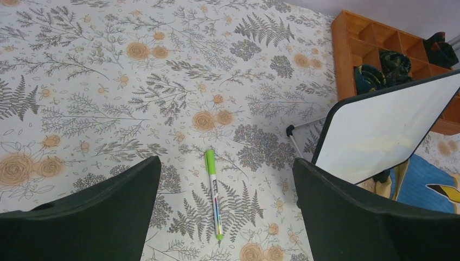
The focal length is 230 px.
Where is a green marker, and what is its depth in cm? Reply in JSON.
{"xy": [210, 161], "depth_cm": 39.0}
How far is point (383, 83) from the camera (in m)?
0.518
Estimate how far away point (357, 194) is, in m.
0.088
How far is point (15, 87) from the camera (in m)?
0.353
